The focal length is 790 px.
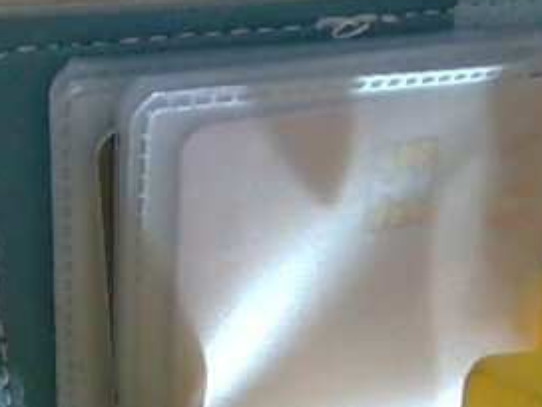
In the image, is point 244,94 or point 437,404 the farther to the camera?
point 437,404

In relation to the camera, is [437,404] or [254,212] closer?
[254,212]

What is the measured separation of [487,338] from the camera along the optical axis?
0.107 m

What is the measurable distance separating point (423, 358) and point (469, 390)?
1.2cm

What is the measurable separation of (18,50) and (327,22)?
0.107ft

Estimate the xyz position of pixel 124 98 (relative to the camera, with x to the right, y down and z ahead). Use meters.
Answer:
(-0.014, -0.010, 0.071)

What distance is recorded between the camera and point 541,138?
0.096 meters

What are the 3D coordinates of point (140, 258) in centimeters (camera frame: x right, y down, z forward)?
(-1.3, 0.5, 7.8)

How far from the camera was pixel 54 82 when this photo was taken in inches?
2.79

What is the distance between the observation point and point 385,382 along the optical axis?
102 mm

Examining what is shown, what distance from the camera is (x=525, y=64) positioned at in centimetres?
9.1

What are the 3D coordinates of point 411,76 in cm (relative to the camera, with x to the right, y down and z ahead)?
(1.5, -1.3, 8.4)

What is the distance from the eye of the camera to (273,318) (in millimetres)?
89

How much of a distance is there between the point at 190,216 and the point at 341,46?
24 mm

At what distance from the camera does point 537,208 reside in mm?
101

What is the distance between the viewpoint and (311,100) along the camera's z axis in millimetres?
79

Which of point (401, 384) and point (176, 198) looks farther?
point (401, 384)

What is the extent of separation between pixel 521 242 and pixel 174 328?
0.153 ft

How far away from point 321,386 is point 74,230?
0.125 feet

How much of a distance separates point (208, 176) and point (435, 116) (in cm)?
2.7

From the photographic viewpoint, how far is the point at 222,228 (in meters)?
0.080
